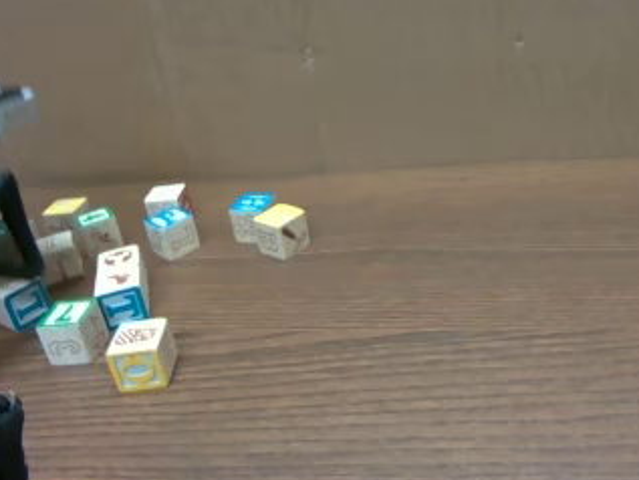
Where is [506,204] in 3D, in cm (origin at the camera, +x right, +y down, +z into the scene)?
(15.6, -2.9, 53.2)

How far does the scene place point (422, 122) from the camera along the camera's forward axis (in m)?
0.605

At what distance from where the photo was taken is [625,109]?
0.554m

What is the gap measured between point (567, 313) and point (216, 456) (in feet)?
0.727

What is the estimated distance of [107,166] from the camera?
2.357ft

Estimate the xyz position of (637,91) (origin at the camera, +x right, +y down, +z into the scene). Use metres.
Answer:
(0.279, -0.129, 0.544)

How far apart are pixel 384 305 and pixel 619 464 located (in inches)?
7.10

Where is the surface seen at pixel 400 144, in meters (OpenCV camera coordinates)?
(0.078, -0.093, 0.622)

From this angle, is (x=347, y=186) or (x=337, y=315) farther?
(x=347, y=186)

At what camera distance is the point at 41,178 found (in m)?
0.752

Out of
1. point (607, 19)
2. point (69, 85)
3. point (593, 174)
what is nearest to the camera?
point (607, 19)

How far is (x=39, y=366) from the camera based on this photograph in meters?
0.448

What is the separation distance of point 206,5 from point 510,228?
0.342 m

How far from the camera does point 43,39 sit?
66.1 centimetres

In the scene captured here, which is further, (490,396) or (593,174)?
(593,174)

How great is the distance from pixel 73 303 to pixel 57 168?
0.339 metres

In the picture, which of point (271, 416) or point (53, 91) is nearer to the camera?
point (271, 416)

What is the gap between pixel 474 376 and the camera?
36.6 centimetres

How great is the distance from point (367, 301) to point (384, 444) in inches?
4.98

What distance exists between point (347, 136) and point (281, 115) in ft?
0.223

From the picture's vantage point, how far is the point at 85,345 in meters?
0.434

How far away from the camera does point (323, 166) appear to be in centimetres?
65.3

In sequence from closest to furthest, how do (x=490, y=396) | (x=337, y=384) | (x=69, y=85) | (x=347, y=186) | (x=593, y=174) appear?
(x=490, y=396), (x=337, y=384), (x=593, y=174), (x=347, y=186), (x=69, y=85)
